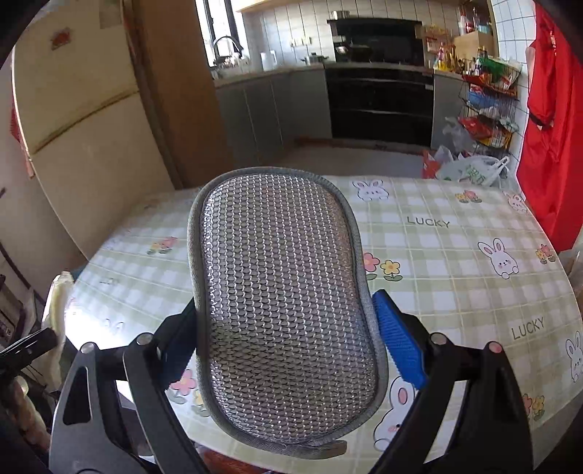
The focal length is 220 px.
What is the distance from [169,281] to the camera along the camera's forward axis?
367 millimetres

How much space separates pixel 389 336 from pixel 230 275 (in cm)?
8.2

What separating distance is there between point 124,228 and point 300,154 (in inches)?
64.01

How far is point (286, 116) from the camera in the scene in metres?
1.74

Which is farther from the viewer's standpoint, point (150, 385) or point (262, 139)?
point (262, 139)

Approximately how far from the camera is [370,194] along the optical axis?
1.564 feet

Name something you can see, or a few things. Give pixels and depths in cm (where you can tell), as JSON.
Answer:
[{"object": "red apron", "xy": [550, 138]}, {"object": "checked tablecloth", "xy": [455, 255], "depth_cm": 30.9}]

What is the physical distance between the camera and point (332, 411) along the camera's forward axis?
7.9cm

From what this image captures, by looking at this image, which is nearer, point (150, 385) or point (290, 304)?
point (150, 385)

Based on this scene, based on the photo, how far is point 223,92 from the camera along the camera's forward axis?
100.8 cm

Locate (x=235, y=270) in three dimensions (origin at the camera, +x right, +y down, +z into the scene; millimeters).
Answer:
(-28, 18, 107)

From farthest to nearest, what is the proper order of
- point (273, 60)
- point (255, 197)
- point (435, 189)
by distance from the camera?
point (273, 60)
point (435, 189)
point (255, 197)

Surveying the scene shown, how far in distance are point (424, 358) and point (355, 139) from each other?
6.880 ft

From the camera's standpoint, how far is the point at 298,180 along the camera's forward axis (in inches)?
5.46

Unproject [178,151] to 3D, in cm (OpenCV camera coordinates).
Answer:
(-45.8, -33.2, 77.8)

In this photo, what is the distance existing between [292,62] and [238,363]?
2738mm

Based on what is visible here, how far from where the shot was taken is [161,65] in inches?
21.76

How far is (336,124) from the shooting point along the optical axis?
6.051ft
